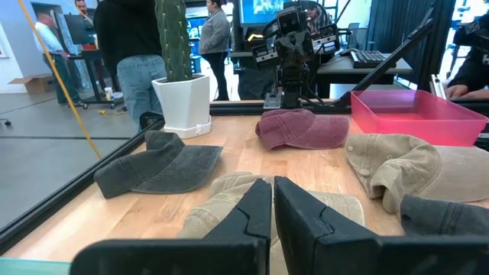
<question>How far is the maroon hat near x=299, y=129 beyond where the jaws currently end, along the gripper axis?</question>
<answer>The forward distance from the fingertips along the approach axis to the maroon hat near x=299, y=129 is 41.9cm.</answer>
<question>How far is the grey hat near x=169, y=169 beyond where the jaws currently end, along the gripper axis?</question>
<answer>The forward distance from the fingertips along the approach axis to the grey hat near x=169, y=169 is 29.2cm.</answer>
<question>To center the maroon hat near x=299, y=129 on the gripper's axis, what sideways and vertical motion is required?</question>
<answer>Aligning the claw with the maroon hat near x=299, y=129 in the tool frame takes 10.4cm right and 10.7cm down.</answer>
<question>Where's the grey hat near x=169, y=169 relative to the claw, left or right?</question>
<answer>To grasp the grey hat near x=169, y=169, the jaws have to slide left.</answer>
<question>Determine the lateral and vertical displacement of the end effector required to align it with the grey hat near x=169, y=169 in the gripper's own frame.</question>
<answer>To line the gripper up with the grey hat near x=169, y=169 in its own frame, it should move 14.6cm left and 14.0cm down.</answer>
